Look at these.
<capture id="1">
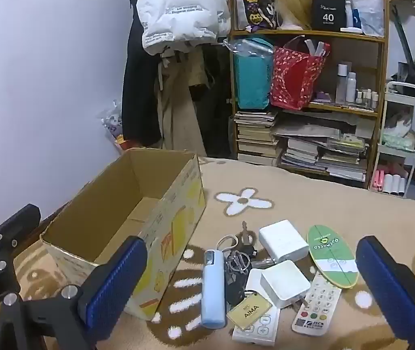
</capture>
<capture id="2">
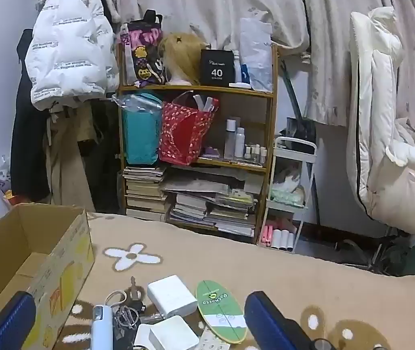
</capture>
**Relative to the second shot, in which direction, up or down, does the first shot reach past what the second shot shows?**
down

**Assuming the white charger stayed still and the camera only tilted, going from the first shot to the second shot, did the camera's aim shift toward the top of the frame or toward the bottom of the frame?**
toward the top of the frame

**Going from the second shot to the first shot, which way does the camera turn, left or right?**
left

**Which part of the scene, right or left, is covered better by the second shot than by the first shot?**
right

